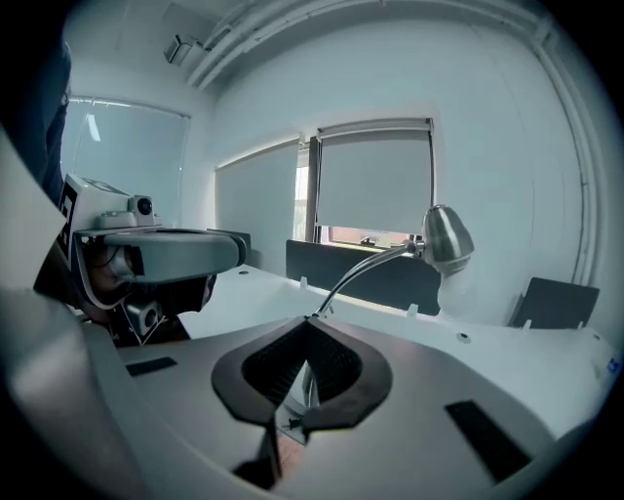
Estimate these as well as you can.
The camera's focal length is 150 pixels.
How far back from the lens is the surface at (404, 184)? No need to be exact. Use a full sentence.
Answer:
Relative to the camera, the surface at (404, 184) sits at a depth of 72 centimetres.
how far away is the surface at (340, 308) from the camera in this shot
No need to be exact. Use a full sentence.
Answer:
The surface at (340, 308) has a depth from the camera of 64 centimetres.
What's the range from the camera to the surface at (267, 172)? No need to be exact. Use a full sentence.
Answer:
In this image, the depth of the surface at (267, 172) is roughly 112 centimetres.
